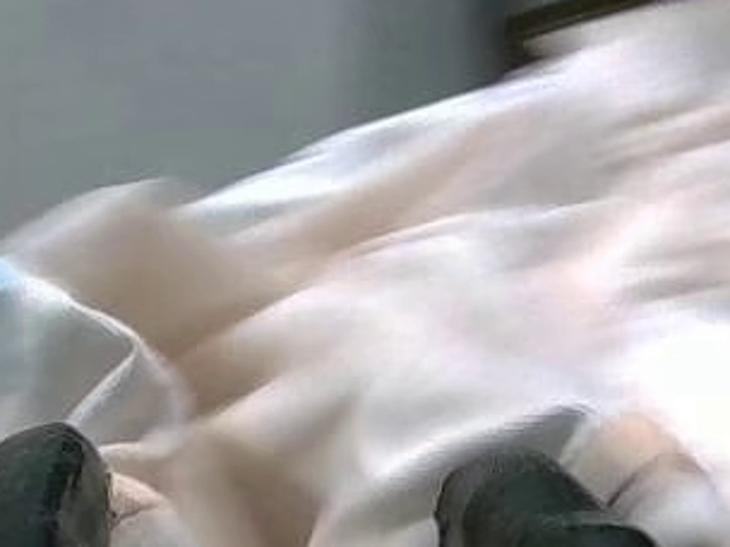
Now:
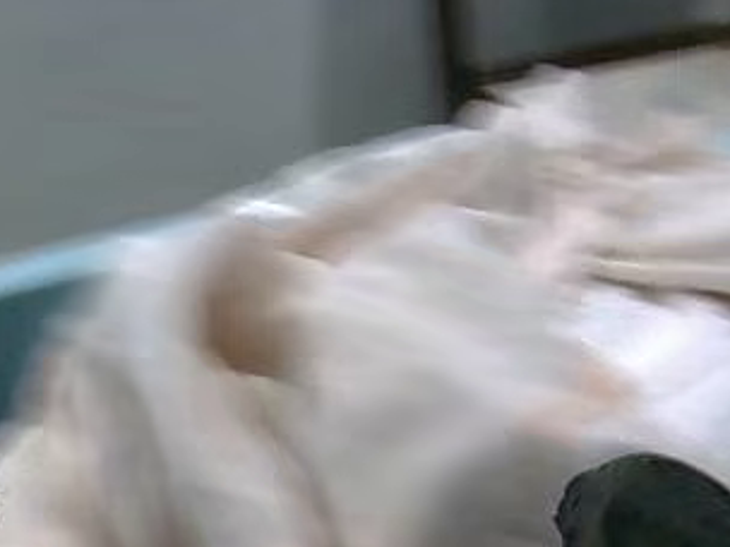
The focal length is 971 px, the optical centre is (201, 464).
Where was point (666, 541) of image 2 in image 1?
on the gripper
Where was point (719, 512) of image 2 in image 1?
on the gripper
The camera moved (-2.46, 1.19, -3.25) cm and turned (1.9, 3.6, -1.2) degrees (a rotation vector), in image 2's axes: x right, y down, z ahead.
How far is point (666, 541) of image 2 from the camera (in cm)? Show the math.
Match in image 1: it moves with the camera, so can't triangulate
Estimated depth: about 8.2 cm
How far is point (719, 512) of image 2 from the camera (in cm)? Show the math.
Match in image 1: it moves with the camera, so can't triangulate
Estimated depth: about 8.1 cm
